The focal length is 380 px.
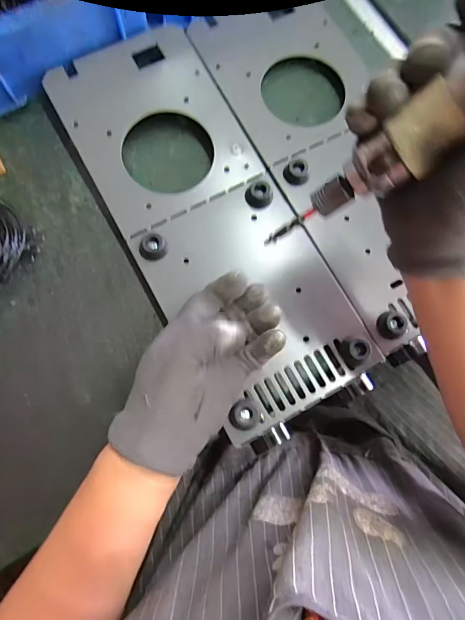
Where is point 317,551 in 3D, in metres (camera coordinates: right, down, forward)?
(0.050, 0.141, 0.222)

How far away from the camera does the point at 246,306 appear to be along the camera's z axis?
305mm

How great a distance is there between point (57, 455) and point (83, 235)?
0.639ft

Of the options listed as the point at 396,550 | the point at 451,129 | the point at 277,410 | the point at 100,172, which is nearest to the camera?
the point at 451,129

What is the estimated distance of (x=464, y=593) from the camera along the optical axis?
22.1 cm

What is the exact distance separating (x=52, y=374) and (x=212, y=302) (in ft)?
0.507

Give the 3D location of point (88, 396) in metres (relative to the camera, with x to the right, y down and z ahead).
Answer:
(-0.123, 0.074, 0.325)

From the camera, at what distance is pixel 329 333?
335 mm

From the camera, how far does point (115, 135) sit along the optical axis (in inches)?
14.25

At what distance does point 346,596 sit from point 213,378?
0.143 m

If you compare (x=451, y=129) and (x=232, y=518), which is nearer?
(x=451, y=129)

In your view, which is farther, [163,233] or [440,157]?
[163,233]

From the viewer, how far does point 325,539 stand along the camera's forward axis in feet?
0.767

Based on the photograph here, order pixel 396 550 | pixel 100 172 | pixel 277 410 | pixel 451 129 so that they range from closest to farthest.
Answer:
pixel 451 129 → pixel 396 550 → pixel 277 410 → pixel 100 172

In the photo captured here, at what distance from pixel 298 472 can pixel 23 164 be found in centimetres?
40.8

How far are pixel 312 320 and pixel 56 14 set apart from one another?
1.170 ft

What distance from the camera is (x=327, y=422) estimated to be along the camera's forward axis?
1.601 feet

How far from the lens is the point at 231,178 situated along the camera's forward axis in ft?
1.193

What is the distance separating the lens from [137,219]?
349 mm

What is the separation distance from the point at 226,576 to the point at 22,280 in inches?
11.47

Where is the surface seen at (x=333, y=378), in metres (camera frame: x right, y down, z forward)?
(0.086, 0.058, 0.325)

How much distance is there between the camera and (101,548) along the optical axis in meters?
0.241

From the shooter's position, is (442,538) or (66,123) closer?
(442,538)
